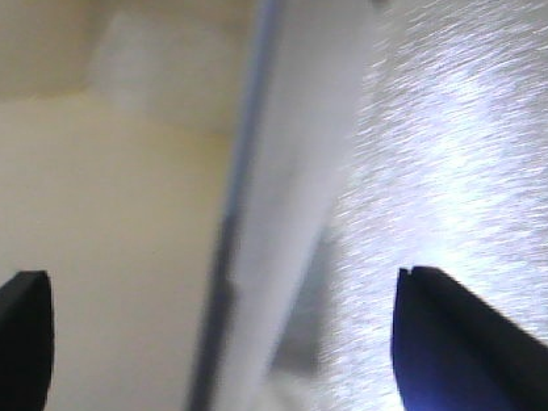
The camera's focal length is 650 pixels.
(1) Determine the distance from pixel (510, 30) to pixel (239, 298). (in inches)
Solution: About 17 in apart.
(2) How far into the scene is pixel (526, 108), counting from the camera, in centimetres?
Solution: The depth is 56 cm.
